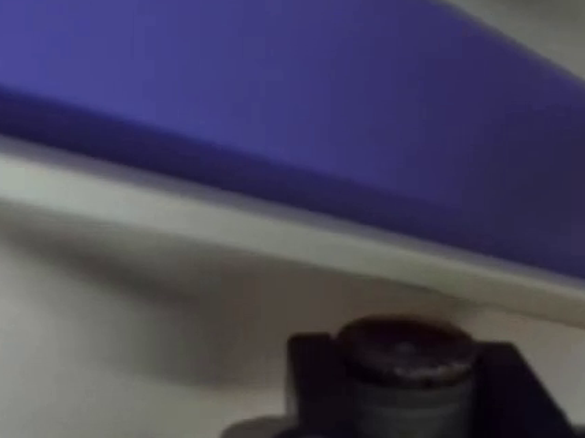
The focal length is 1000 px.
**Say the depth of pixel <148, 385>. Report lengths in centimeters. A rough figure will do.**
Looks like 19 centimetres.

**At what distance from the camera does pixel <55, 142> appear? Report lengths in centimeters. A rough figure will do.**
About 17 centimetres from the camera.

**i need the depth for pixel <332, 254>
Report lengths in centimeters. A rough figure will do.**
It's about 17 centimetres away.

